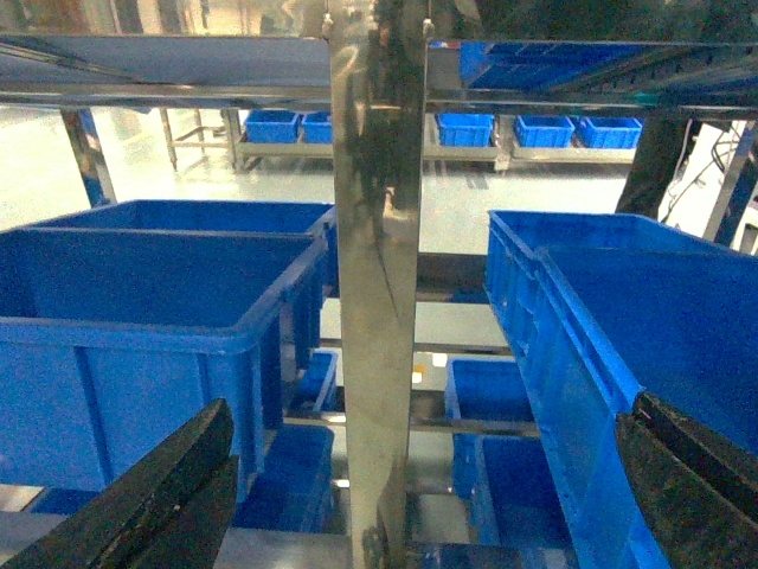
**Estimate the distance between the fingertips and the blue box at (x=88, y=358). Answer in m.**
0.370 meters

